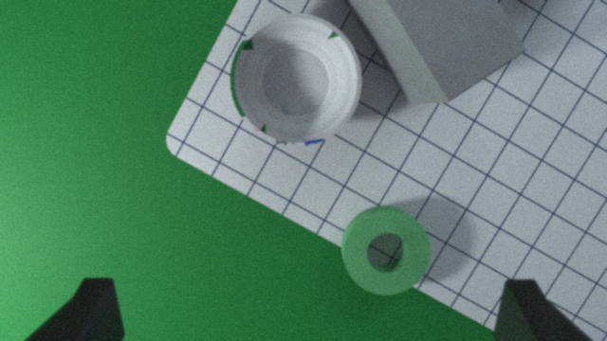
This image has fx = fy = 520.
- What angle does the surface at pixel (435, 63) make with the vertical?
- 90 deg.
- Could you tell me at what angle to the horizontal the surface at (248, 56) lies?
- 56 deg.
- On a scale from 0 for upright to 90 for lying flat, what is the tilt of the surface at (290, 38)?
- 36 deg.
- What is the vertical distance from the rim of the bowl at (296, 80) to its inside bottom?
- 27 mm.
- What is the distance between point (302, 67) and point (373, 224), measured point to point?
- 133 mm.
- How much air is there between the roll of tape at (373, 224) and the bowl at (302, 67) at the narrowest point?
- 69 mm.
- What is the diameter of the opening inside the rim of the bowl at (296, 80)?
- 89 mm.
